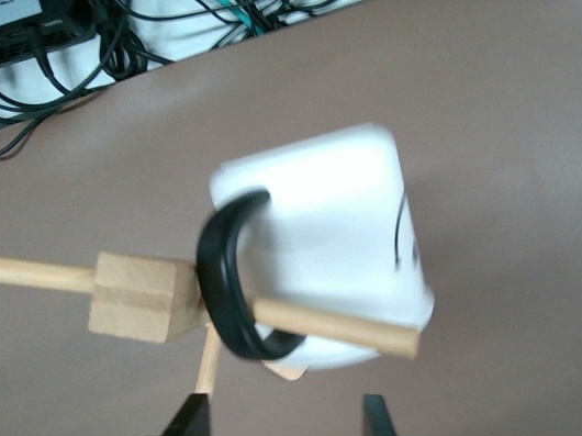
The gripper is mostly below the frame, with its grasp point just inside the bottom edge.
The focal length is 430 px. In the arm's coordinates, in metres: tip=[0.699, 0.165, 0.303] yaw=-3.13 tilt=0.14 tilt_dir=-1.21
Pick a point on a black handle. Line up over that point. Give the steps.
Black handle: at (216, 249)
Going straight down, the gripper lands at: (316, 336)
Offset right in the picture ~ -0.019 m
Offset up in the picture ~ 0.068 m
Picture right, in the arm's axes = (cos(yaw), sin(yaw)) = (cos(-3.13), sin(-3.13)) = (-1.000, -0.012)
Picture up, in the arm's axes = (-sin(yaw), cos(yaw)) = (0.012, -1.000)
Move = offset right * picture right + offset up * picture up = -0.019 * (-1.000, -0.012) + 0.068 * (0.012, -1.000) = (0.020, -0.068) m
New position = tip + move = (0.699, 0.165) + (0.020, -0.068) = (0.719, 0.097) m
Distance to move = sqrt(0.020**2 + (-0.068)**2) = 0.071 m
Lined up to begin with (within 0.02 m)? 0.071 >= 0.02, so no
